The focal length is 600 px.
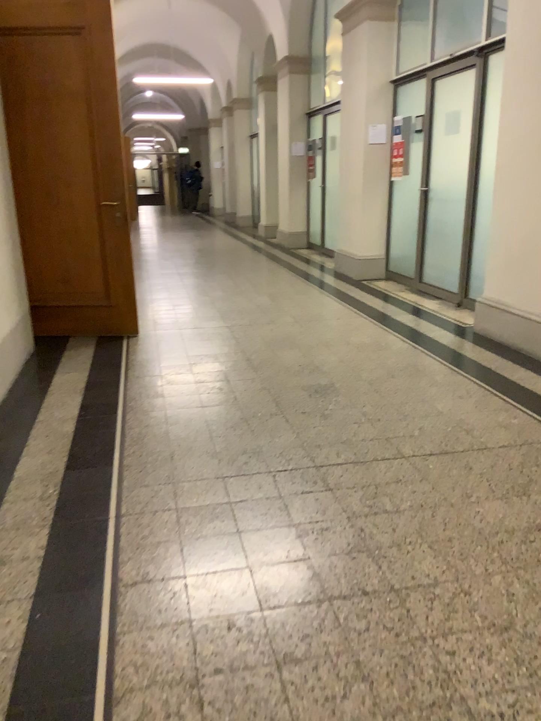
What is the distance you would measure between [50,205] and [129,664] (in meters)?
3.69

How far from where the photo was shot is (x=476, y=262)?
453 cm

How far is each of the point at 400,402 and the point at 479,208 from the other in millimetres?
1984

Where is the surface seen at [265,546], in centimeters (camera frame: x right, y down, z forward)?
(-1, 64, 199)

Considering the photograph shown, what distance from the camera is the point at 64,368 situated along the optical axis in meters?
3.86

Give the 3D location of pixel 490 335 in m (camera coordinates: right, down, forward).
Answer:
(1.59, -0.13, 4.31)

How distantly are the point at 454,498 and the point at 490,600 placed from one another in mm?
577

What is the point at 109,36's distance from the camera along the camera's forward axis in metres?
4.16

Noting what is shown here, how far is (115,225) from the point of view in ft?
14.7

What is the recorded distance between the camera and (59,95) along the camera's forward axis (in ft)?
13.9

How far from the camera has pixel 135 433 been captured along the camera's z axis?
2896 mm

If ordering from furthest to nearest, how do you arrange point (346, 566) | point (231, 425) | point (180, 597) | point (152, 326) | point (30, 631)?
point (152, 326) → point (231, 425) → point (346, 566) → point (180, 597) → point (30, 631)

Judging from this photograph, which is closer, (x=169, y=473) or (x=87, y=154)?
(x=169, y=473)

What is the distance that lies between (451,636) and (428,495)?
0.75 meters

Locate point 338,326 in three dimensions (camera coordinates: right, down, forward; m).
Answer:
(0.55, -0.21, 4.80)

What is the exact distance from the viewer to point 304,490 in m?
2.35

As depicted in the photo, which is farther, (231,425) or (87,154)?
(87,154)

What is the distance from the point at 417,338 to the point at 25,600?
11.0 ft

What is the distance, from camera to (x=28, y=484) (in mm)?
2434

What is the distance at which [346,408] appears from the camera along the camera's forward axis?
10.4ft

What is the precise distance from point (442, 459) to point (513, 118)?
275 centimetres

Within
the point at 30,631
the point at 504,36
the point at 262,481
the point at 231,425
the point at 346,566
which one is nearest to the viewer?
the point at 30,631

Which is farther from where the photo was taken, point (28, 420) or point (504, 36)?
point (504, 36)
